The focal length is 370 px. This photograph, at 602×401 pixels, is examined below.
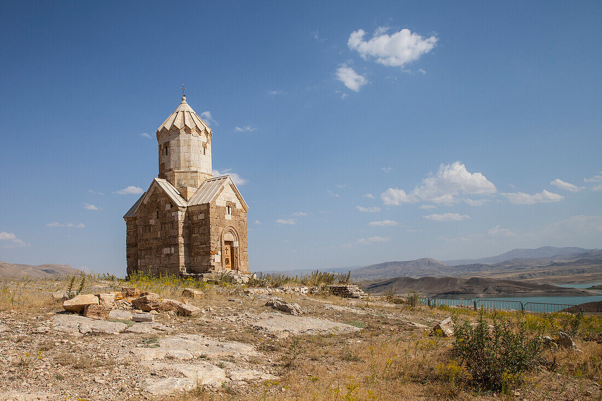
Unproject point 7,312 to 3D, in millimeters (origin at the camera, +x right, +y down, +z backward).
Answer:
(-6167, 2356, -7746)

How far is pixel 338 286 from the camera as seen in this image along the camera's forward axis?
17.7 meters

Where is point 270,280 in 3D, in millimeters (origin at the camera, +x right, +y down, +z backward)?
(-1421, 3698, -16953)

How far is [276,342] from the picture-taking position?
769cm

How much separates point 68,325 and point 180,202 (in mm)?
10478

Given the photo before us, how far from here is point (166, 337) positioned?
7023 millimetres

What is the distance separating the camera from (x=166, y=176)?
739 inches

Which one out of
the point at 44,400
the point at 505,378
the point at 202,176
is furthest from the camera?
the point at 202,176

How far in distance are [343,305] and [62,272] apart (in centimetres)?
7581

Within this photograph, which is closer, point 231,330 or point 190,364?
point 190,364

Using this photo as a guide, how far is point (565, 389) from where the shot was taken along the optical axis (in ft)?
18.3

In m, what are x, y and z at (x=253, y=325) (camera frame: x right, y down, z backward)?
(-1.15, 3.02, -8.89)

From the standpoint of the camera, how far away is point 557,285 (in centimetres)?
4825

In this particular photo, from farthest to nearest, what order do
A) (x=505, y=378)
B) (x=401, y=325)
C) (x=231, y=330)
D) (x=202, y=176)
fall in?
(x=202, y=176), (x=401, y=325), (x=231, y=330), (x=505, y=378)

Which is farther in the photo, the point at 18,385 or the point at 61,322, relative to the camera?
the point at 61,322

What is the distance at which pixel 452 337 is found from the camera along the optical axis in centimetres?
852

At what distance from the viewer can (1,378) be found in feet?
15.2

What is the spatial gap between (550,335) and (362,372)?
528cm

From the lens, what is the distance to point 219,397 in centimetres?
481

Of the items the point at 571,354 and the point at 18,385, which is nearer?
the point at 18,385

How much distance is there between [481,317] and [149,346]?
5.68m

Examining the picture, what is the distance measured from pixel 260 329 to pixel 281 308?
2.33 m

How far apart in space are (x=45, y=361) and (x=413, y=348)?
254 inches
